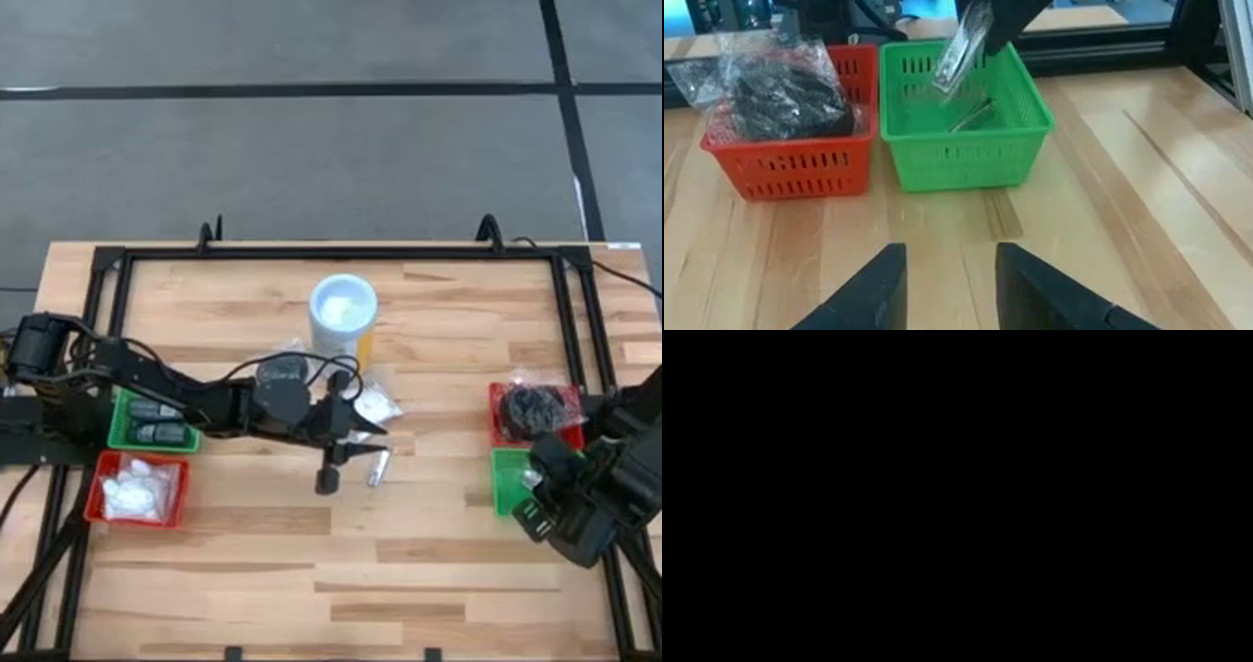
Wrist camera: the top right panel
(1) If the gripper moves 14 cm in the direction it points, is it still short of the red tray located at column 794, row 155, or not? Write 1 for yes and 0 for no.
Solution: 1
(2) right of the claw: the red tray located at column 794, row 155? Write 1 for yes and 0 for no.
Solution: 0
